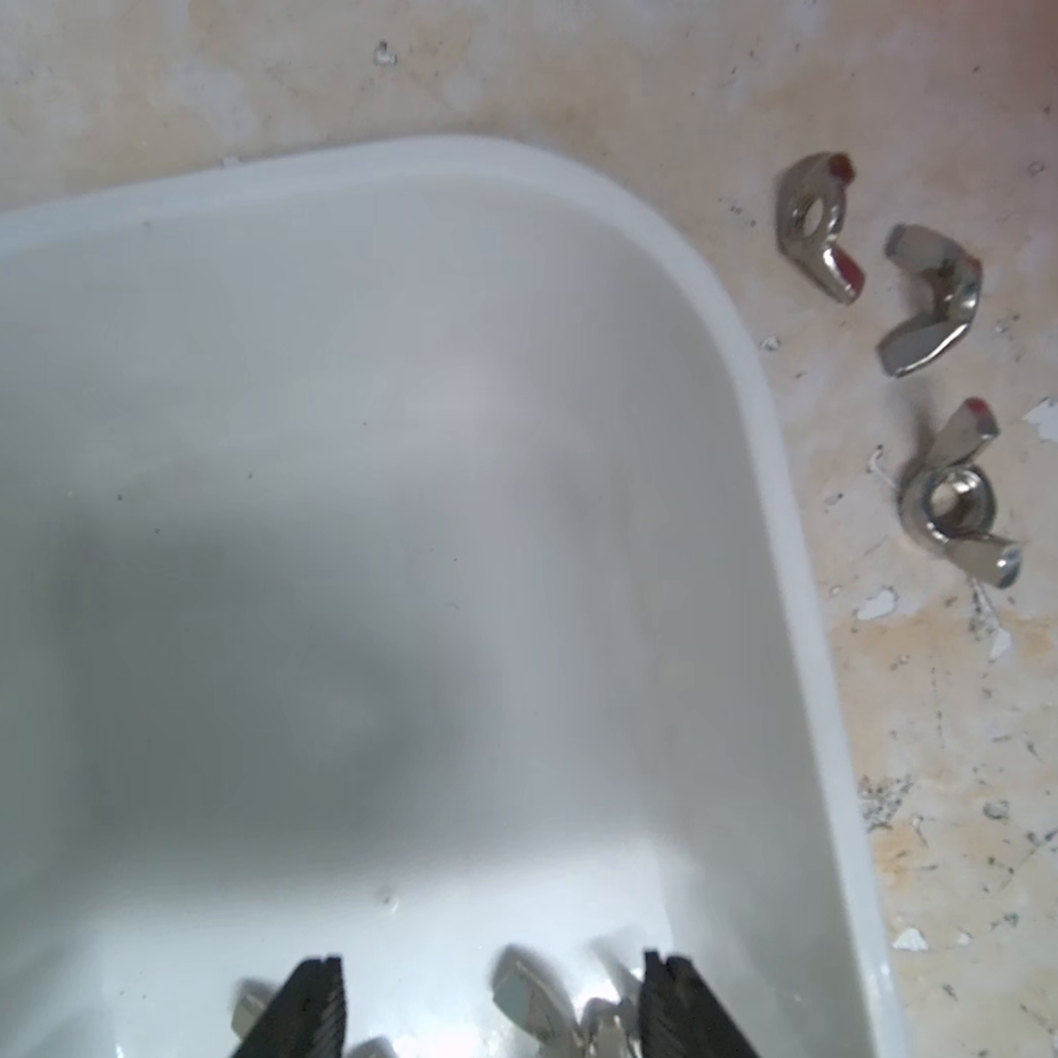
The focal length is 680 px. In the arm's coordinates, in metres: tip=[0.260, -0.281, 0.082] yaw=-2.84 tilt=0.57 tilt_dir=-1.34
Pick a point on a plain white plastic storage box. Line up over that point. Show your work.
Plain white plastic storage box: pixel (242, 593)
Where the gripper would land: (501, 863)
Error right in the picture ~ -0.061 m
Error up in the picture ~ 0.059 m
Picture right, in the arm's axes = (cos(yaw), sin(yaw)) = (cos(-2.84), sin(-2.84)) = (-0.955, -0.297)
Picture up, in the arm's axes = (-sin(yaw), cos(yaw)) = (0.297, -0.955)
Move = error right * picture right + error up * picture up = -0.061 * (-0.955, -0.297) + 0.059 * (0.297, -0.955) = (0.076, -0.038) m
Goal = tip + move = (0.260, -0.281) + (0.076, -0.038) = (0.336, -0.319) m
Length of the move = sqrt(0.076**2 + (-0.038)**2) = 0.085 m
Lined up already (within 0.02 m)? 0.085 >= 0.02, so no
